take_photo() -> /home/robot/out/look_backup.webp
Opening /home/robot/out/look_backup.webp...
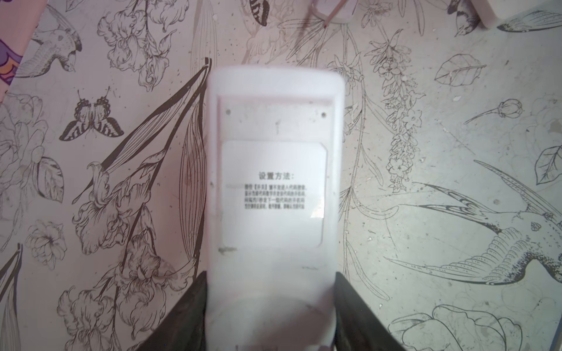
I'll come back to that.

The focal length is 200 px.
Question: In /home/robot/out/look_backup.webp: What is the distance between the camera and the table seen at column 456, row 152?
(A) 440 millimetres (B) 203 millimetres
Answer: (B) 203 millimetres

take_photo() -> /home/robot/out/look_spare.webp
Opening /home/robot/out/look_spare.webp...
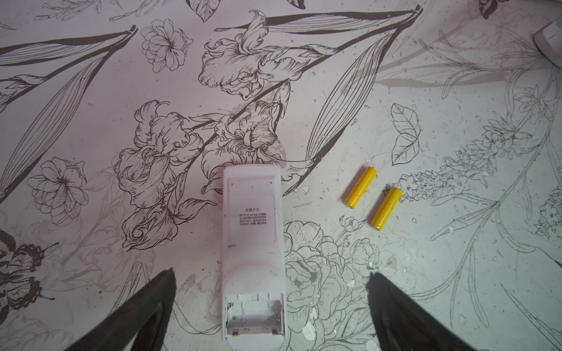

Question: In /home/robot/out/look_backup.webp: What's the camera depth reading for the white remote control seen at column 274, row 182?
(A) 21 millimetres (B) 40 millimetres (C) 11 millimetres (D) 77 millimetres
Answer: (D) 77 millimetres

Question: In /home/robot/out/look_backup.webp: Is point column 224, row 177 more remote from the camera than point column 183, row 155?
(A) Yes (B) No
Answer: (B) No

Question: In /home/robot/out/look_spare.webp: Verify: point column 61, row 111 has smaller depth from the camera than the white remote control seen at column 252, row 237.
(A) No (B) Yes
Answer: (A) No

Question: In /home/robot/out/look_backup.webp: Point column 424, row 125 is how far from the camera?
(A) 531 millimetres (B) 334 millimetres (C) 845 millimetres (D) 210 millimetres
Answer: (D) 210 millimetres

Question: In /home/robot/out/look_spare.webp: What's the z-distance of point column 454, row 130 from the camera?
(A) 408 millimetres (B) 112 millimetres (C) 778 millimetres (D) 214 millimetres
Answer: (D) 214 millimetres

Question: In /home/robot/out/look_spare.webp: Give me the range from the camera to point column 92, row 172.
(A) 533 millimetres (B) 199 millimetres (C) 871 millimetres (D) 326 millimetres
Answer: (B) 199 millimetres

